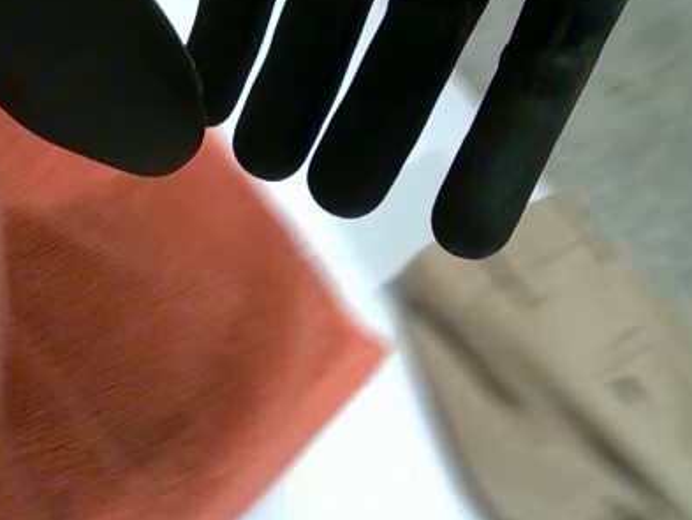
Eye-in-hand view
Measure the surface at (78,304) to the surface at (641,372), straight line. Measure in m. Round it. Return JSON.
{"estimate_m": 0.33}
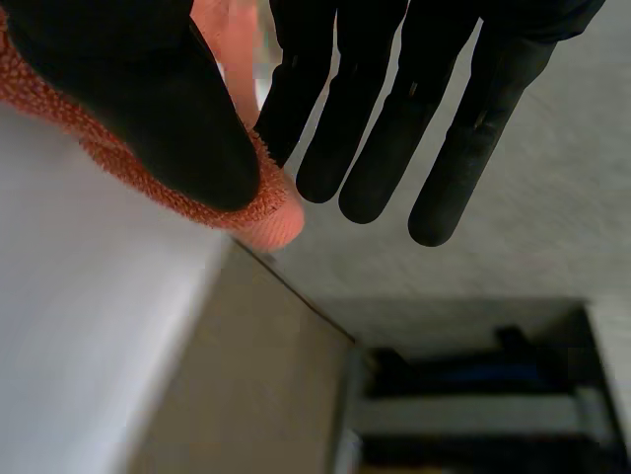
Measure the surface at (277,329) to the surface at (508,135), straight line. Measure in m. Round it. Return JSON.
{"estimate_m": 0.77}
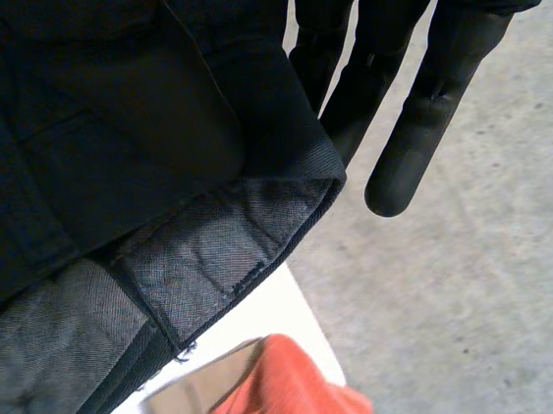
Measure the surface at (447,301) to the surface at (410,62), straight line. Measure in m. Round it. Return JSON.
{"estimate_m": 0.37}
